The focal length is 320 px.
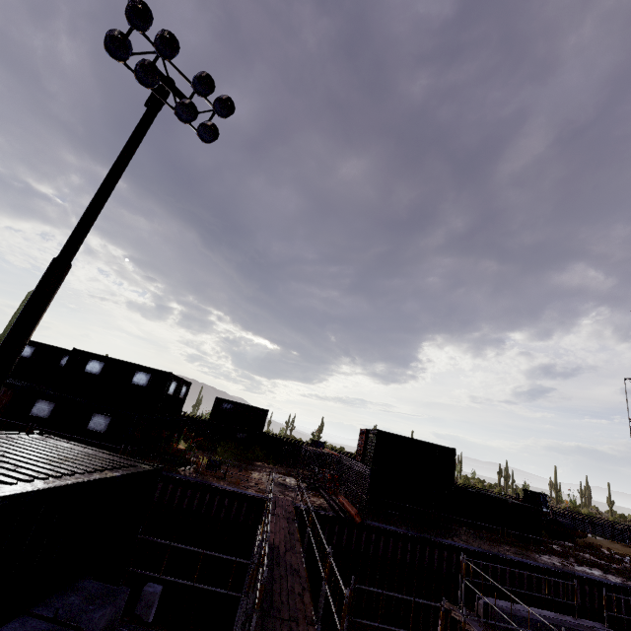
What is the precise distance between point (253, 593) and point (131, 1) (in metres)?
13.1

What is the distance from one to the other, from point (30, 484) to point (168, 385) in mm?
17505

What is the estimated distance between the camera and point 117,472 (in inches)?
176

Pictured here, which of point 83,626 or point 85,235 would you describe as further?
point 85,235

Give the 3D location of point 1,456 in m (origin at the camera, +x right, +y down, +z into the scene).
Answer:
(-3.76, 1.69, 3.78)

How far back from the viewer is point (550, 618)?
8914 millimetres

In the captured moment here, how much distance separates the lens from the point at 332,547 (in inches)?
646

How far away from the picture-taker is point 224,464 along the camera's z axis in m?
25.2

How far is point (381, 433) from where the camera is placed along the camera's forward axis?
2358cm

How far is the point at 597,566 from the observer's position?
20156 millimetres

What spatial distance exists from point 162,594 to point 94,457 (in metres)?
15.6

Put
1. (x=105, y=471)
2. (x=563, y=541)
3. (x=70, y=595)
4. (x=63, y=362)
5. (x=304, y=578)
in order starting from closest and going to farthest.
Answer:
(x=70, y=595) < (x=105, y=471) < (x=304, y=578) < (x=63, y=362) < (x=563, y=541)

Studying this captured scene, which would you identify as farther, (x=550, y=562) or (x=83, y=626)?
(x=550, y=562)

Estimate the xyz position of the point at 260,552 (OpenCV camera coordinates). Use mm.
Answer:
(-1799, 7797, 10375)

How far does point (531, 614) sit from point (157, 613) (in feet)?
51.8

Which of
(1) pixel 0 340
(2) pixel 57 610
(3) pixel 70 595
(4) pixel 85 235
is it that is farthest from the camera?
(1) pixel 0 340

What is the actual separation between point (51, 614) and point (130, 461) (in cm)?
237

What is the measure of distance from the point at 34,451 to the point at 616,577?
3037 cm

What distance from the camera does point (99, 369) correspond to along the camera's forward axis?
1892cm

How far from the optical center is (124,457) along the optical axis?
17.8ft

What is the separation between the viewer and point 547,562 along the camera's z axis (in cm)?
1880

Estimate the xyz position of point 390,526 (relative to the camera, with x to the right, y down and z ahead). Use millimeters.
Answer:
(4243, 11898, 17750)

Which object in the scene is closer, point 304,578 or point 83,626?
point 83,626
